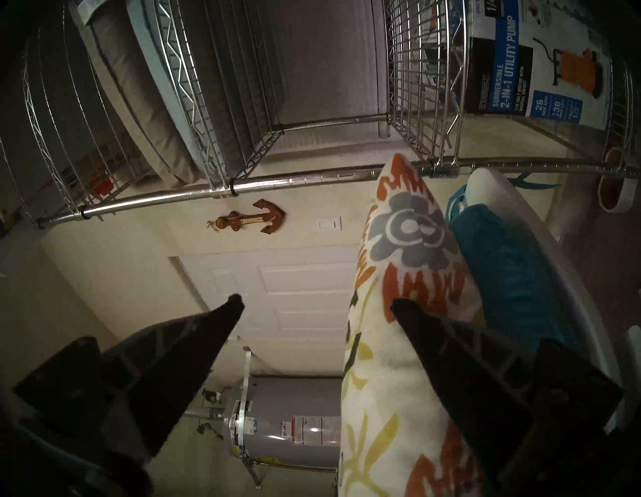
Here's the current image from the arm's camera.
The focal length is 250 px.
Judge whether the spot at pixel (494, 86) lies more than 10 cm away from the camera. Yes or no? Yes.
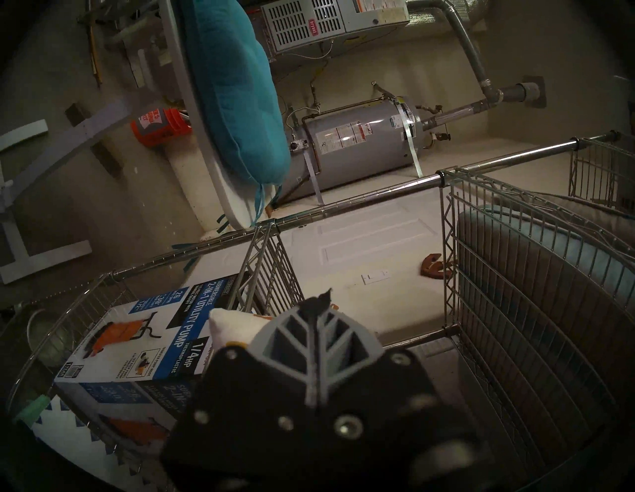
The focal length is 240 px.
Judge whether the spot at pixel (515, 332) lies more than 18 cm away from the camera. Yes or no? Yes.
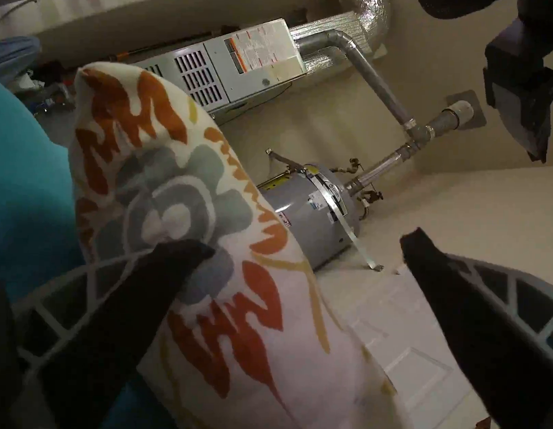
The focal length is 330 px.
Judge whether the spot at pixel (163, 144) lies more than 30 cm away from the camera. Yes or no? No.
